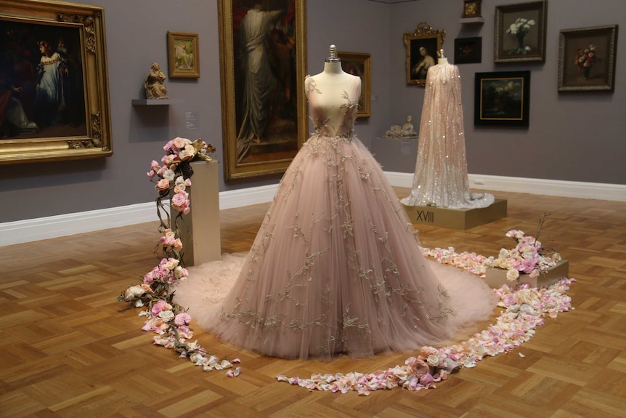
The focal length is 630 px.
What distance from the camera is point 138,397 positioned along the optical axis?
3736 mm

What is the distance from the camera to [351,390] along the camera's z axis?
3.78 m

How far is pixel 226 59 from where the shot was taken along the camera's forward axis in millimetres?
9914

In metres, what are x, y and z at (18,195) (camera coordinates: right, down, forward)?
(-3.69, -0.16, 7.85)

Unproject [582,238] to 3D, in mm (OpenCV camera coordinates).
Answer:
(3310, 365, 7691)

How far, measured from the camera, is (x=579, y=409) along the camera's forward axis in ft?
11.4

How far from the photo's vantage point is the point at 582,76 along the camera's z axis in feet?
34.9

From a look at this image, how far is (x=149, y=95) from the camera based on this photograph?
8812 mm

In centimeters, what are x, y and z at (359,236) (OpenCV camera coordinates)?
(32, 19, 441)

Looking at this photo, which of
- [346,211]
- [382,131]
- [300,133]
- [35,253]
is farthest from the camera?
[382,131]

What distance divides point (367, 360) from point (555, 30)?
872 centimetres

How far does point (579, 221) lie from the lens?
8.78 m

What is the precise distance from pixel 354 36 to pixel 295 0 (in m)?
1.94

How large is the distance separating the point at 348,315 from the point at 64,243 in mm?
4894

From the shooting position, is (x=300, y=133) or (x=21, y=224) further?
(x=300, y=133)

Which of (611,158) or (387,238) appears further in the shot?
(611,158)

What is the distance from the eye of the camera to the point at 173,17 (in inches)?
363

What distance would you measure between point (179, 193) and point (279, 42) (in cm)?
544

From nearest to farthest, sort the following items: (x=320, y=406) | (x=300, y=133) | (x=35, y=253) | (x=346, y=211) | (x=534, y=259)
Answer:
(x=320, y=406)
(x=346, y=211)
(x=534, y=259)
(x=35, y=253)
(x=300, y=133)

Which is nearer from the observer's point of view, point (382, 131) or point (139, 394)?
point (139, 394)

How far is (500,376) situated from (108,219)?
6327 millimetres

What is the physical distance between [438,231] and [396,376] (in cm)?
467

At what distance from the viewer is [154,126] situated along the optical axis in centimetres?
915
